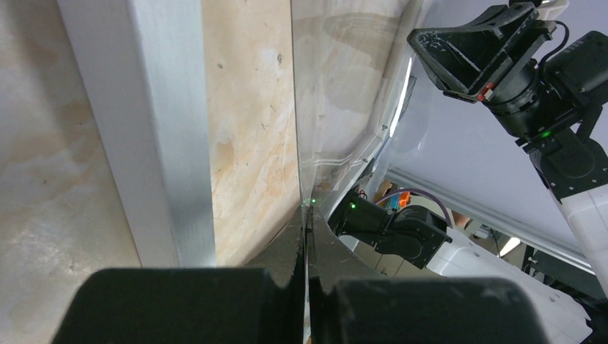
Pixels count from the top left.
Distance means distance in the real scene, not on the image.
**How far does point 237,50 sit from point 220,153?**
Around 1.9 inches.

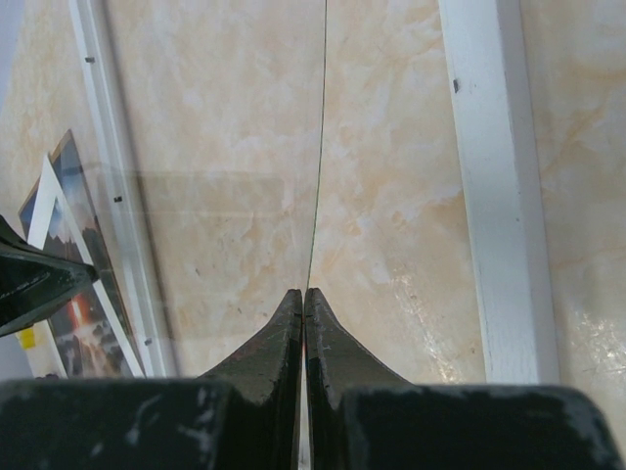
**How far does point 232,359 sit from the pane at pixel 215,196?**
Around 9.4 inches.

